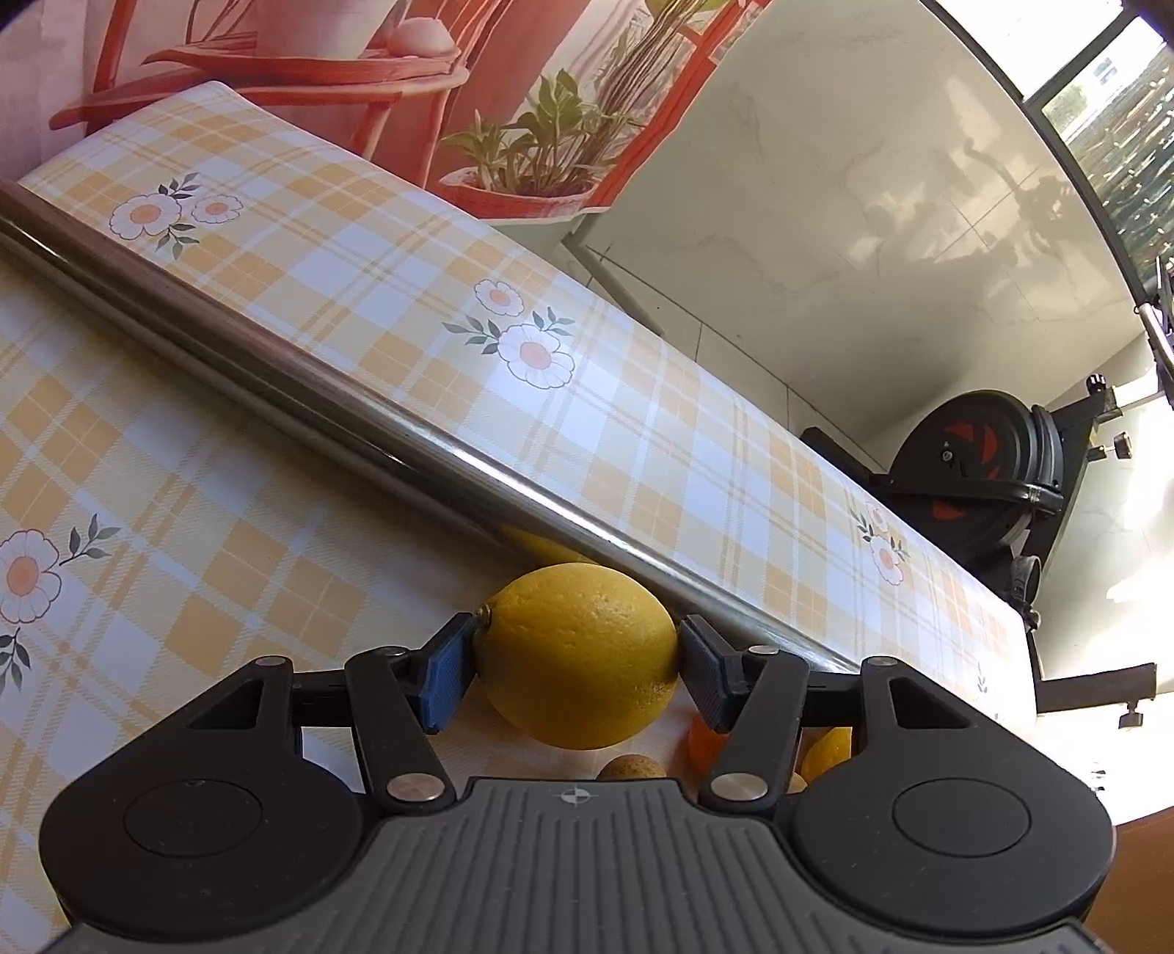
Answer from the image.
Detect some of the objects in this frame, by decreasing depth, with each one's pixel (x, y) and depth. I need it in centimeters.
- metal bar: [574, 241], 109.5 cm
- black exercise bike: [993, 480], 91.2 cm
- metal bar: [1039, 497], 79.8 cm
- green potted plant: [533, 166], 73.8 cm
- orange fruit: [704, 745], 18.0 cm
- metal bar: [312, 401], 16.1 cm

